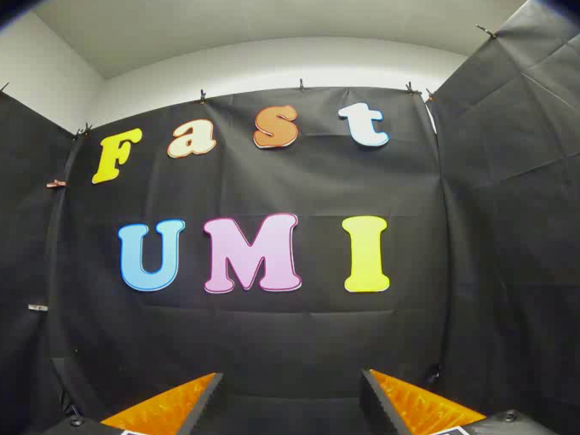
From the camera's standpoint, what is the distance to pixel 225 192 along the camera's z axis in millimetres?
1085

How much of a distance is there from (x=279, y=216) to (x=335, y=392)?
30.44 inches

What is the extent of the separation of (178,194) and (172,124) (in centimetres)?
49.5

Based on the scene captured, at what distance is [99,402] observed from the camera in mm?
772

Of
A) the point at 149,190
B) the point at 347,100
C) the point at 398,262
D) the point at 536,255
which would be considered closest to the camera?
the point at 536,255

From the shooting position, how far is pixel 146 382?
2.674ft

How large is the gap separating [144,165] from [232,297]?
32.06 inches

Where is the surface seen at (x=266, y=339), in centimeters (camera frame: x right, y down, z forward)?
(-8.5, 47.2, 86.3)

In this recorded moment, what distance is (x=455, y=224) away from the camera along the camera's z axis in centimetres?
95.5

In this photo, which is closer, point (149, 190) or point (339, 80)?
point (149, 190)

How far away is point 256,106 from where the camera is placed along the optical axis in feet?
4.200

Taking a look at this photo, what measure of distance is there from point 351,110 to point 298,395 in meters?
1.414

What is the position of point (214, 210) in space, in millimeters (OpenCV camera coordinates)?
(-292, -36, 1054)

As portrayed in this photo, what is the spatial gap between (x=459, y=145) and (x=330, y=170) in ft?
1.861

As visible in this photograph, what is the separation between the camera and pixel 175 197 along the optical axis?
108.5cm

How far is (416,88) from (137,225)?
165.6 cm

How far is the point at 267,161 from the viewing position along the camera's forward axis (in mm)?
1145

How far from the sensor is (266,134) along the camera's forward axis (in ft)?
3.955

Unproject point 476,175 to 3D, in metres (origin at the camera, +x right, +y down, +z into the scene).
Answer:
(0.690, -0.210, 0.873)

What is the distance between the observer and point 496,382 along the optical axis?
1.767 ft

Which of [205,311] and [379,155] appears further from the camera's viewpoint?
[379,155]

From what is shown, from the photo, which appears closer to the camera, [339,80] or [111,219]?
[111,219]

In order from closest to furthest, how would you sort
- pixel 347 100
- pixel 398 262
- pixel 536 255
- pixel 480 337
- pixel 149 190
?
pixel 536 255
pixel 480 337
pixel 398 262
pixel 149 190
pixel 347 100
